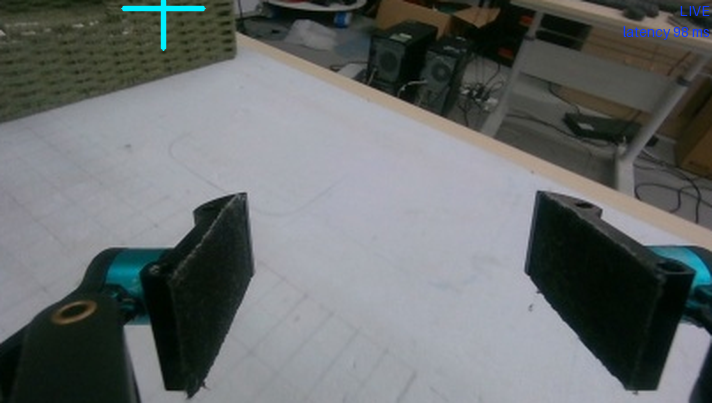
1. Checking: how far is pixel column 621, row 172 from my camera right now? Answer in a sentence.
Pixel column 621, row 172 is at a depth of 164.1 cm.
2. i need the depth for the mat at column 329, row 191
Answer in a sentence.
The image puts the mat at column 329, row 191 at a depth of 32.1 cm.
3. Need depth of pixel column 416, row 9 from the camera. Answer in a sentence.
From where the picture was taken, pixel column 416, row 9 is about 249.1 cm away.
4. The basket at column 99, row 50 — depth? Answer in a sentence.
The camera's distance to the basket at column 99, row 50 comes out to 36.4 cm.
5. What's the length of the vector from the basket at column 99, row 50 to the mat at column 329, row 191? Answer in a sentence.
The basket at column 99, row 50 and the mat at column 329, row 191 sit about 26.9 cm from each other.
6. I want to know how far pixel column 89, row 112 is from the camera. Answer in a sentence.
The distance from the camera to pixel column 89, row 112 is 35.9 cm.
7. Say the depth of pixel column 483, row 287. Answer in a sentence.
Relative to the camera, pixel column 483, row 287 sits at a depth of 26.7 cm.
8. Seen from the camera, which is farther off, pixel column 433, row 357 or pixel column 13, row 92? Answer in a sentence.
Ranking pixel column 433, row 357 and pixel column 13, row 92 by depth, the farther comes out as pixel column 13, row 92.
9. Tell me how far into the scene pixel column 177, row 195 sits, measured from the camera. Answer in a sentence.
The camera's distance to pixel column 177, row 195 comes out to 29.1 cm.
